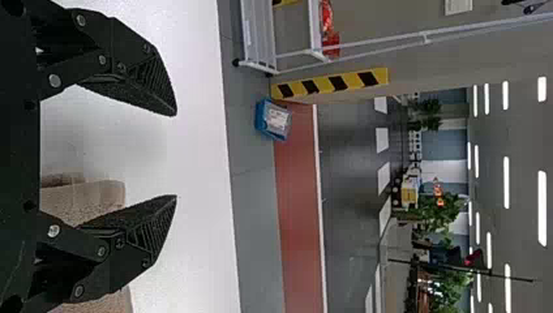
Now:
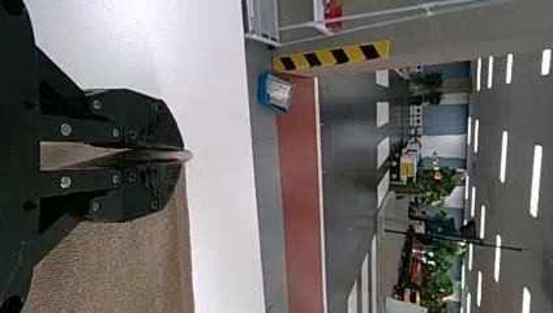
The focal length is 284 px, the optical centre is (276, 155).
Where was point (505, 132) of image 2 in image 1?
[506, 158]
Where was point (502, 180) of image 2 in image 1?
[506, 206]
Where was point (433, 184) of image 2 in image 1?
[436, 210]
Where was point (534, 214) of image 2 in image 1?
[542, 242]
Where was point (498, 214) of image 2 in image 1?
[505, 242]
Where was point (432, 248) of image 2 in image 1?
[438, 277]
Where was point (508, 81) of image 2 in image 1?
[505, 107]
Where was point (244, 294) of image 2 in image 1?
out of view
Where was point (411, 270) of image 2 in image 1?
[417, 302]
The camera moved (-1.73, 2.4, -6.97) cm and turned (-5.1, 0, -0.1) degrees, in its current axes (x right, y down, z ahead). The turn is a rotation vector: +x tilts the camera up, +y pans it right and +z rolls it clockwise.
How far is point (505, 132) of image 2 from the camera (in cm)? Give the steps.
Same point in image 1: (506, 158)
Lens distortion: small
With the camera's turn undone = (506, 158) rotated by (5.1, 0, 0.1) degrees = (507, 133)
Disparity in x = 507 − 505 = 2 px, too small to triangulate
Depth by eye ≈ 675.1 cm
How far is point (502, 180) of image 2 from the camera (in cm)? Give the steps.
Same point in image 1: (506, 206)
Lens distortion: small
With the camera's turn undone = (506, 206) rotated by (5.1, 0, 0.1) degrees = (503, 181)
Disparity in x = 503 − 502 = 1 px, too small to triangulate
Depth by eye ≈ 694.0 cm
